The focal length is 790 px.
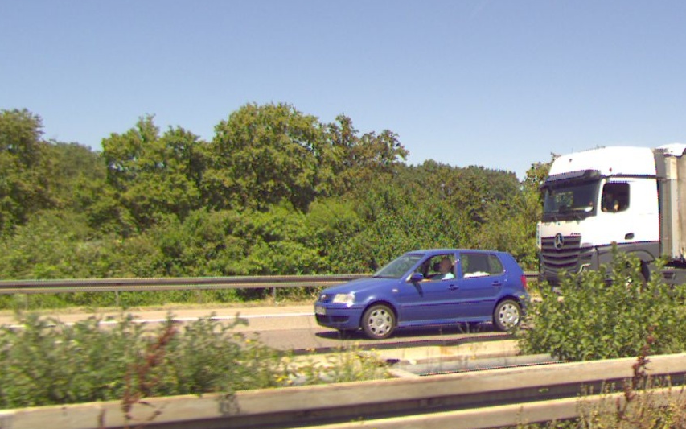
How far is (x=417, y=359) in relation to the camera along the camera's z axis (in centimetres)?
449

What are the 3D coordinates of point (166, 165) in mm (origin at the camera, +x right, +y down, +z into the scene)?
(-11702, -3188, 57421)

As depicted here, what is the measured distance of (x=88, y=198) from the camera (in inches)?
2409

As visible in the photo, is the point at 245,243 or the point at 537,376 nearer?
the point at 537,376

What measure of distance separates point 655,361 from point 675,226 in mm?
16324

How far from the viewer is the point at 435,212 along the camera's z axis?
28.3 metres

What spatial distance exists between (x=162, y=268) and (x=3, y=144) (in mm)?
35510

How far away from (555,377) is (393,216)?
77.5 ft

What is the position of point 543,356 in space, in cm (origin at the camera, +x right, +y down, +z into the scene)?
(124, 85, 479)

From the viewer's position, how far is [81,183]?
57.6 metres

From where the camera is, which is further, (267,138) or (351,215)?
(267,138)

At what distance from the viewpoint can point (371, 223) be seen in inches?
1066

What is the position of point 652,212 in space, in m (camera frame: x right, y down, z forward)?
(7.81, -0.05, 19.06)

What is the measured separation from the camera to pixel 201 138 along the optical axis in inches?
2331

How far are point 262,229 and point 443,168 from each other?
142ft

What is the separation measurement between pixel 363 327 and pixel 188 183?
148ft

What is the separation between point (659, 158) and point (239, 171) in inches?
1654

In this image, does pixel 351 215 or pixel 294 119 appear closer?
pixel 351 215

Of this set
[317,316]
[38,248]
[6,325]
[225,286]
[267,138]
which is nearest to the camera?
[6,325]

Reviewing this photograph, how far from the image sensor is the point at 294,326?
46.1ft

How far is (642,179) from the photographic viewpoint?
19.0m

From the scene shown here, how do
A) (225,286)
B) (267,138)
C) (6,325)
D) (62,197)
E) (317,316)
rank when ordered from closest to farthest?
(6,325) → (317,316) → (225,286) → (62,197) → (267,138)

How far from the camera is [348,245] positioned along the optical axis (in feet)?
86.6
